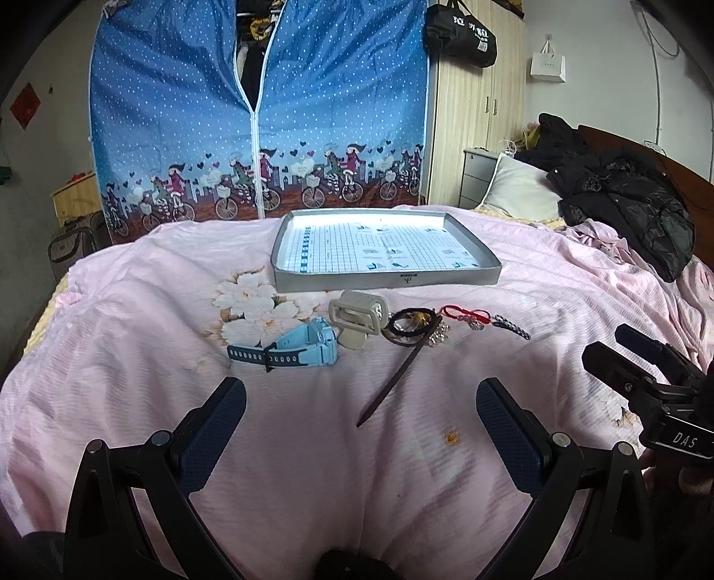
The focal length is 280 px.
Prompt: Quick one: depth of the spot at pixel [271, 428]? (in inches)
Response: 7.6 in

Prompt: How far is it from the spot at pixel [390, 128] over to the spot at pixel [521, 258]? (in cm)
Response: 87.1 cm

